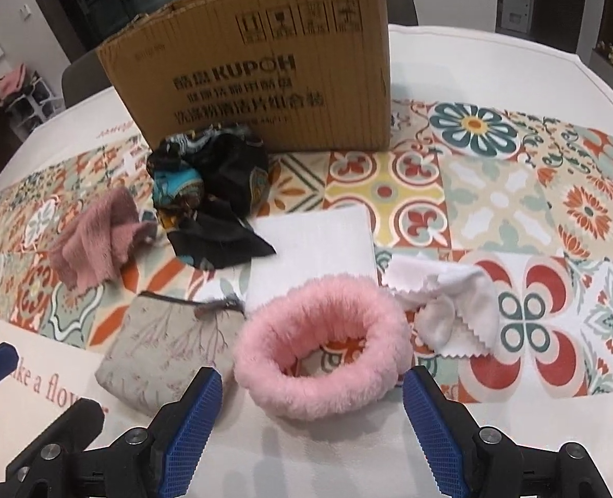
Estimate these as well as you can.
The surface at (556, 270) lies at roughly 17.3 cm from the camera.
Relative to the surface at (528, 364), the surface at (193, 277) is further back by 7.9 cm.
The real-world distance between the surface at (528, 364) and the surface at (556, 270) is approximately 7.4 cm.
